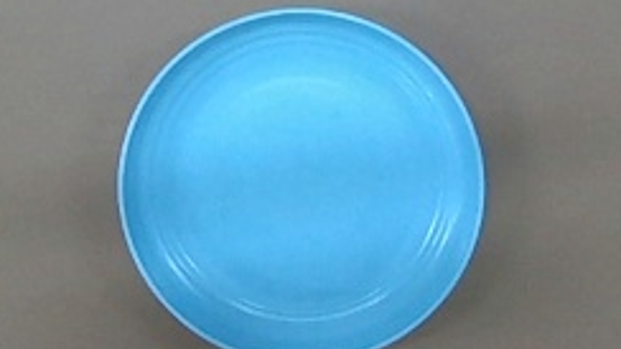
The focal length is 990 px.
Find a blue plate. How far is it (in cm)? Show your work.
Position in the image: (301, 177)
Edge pixels: (120, 185), (482, 185)
Apparent size = 482 - 120 = 362 px
True size ≈ 19.6 cm
Distance from the camera = focal length * true size / apparent size = 990 * 19.6 / 362 = 53.6 cm
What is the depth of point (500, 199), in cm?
55.6
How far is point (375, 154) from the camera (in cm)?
54.9
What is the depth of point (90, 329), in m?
0.570
